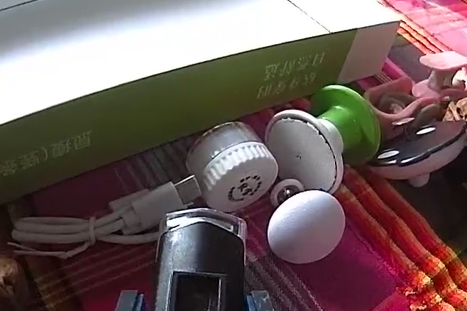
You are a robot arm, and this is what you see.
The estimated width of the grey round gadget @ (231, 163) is 2.5 centimetres.
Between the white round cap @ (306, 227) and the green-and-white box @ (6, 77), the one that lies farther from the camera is the green-and-white box.
